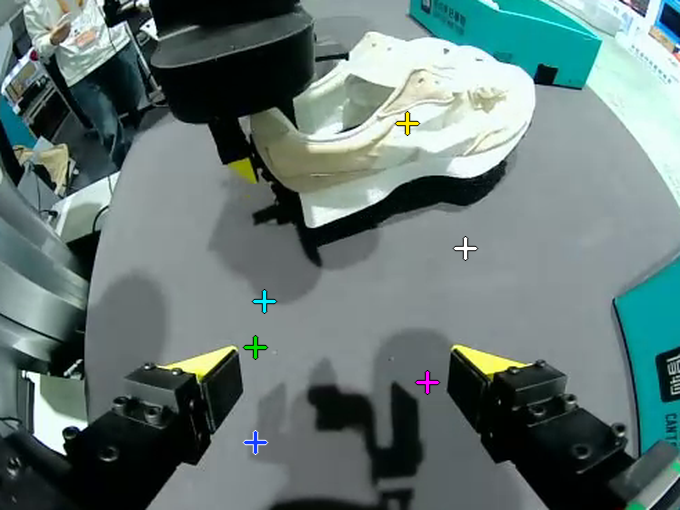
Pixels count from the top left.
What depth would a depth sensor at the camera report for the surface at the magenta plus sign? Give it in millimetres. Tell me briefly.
216 millimetres.
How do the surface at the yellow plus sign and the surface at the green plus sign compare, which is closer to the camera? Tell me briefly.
Going with the surface at the yellow plus sign.
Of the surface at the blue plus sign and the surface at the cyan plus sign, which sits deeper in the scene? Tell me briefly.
The surface at the cyan plus sign, by depth.
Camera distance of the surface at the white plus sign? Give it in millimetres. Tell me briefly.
265 millimetres or so.
